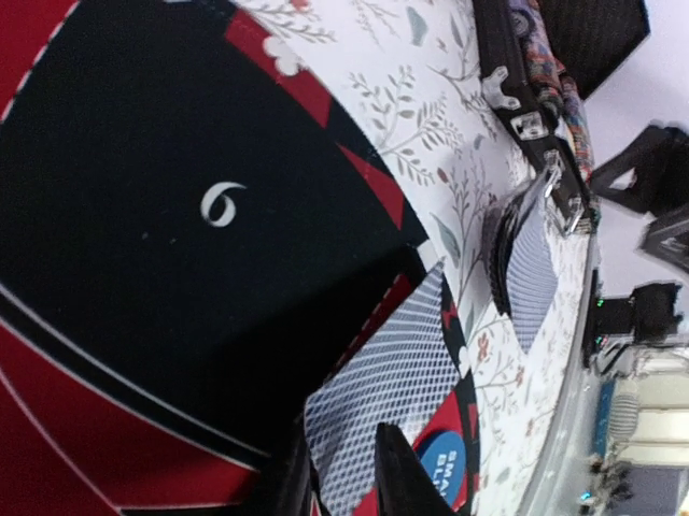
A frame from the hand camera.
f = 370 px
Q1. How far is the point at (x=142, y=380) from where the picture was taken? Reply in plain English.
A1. Approximately 68 mm.

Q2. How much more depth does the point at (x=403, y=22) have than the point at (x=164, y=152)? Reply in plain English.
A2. Just about 87 mm.

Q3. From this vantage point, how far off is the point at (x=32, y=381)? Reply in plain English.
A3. The camera is 51 mm from the point at (x=32, y=381).

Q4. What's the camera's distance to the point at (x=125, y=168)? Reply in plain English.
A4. I'd estimate 70 mm.

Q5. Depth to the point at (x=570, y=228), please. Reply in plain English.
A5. It's roughly 326 mm from the lens.

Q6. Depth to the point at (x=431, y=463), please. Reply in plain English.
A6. Maybe 133 mm.

